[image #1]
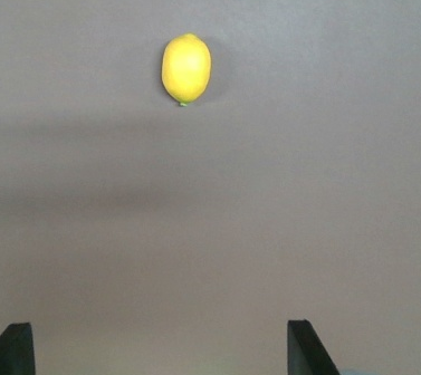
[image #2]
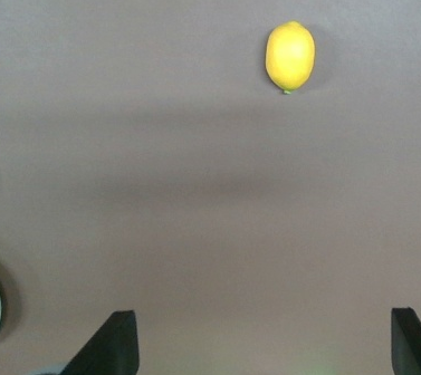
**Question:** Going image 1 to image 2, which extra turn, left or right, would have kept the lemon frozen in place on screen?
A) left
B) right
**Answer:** B) right

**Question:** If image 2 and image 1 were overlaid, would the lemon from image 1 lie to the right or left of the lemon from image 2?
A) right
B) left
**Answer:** B) left

